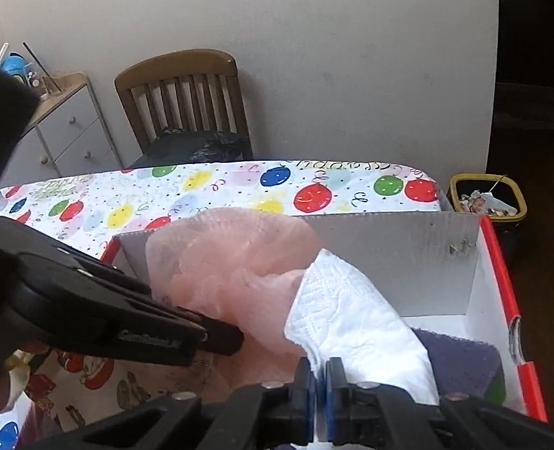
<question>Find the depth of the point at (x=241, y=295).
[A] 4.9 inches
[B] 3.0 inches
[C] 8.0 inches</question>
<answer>[C] 8.0 inches</answer>
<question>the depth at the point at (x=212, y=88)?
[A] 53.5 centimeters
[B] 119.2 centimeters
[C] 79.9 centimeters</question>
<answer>[B] 119.2 centimeters</answer>
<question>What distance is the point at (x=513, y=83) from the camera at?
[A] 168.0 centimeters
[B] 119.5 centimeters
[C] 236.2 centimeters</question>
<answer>[C] 236.2 centimeters</answer>
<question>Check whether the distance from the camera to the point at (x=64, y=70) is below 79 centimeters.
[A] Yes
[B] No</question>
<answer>[B] No</answer>
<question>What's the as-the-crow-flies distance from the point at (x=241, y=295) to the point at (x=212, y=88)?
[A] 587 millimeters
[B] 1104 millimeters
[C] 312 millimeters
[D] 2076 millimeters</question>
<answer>[B] 1104 millimeters</answer>
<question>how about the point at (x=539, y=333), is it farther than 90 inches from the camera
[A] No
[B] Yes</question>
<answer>[A] No</answer>
